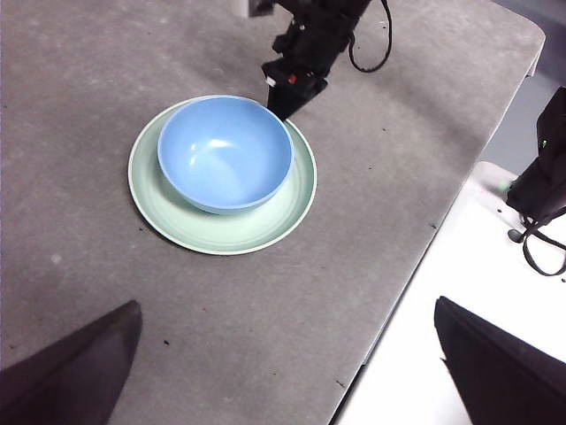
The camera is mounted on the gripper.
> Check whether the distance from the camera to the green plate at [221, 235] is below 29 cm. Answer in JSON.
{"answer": false}
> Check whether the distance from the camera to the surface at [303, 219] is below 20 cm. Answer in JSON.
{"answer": false}
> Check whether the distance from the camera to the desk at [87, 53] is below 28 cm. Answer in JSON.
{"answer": false}
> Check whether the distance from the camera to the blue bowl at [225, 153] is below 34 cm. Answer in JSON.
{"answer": false}
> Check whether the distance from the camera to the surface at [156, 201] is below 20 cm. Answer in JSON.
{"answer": false}
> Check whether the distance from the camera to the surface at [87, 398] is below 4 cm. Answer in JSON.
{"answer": false}
